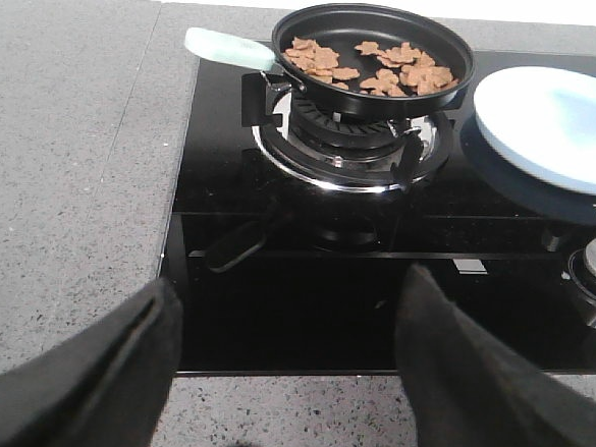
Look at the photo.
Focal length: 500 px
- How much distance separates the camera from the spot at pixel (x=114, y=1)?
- 632 mm
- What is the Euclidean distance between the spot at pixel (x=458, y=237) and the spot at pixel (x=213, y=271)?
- 185 mm
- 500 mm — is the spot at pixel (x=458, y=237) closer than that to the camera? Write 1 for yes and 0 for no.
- 1
